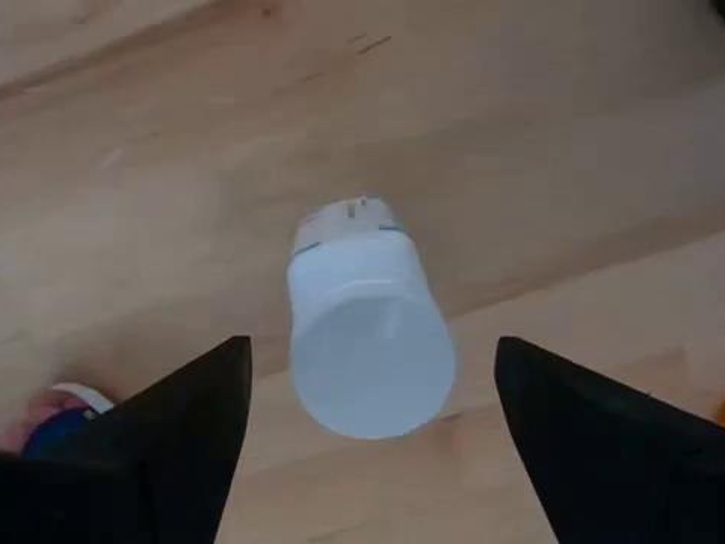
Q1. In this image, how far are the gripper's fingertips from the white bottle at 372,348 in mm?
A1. The Euclidean distance from the gripper fingertips to the white bottle at 372,348 is 3 millimeters.

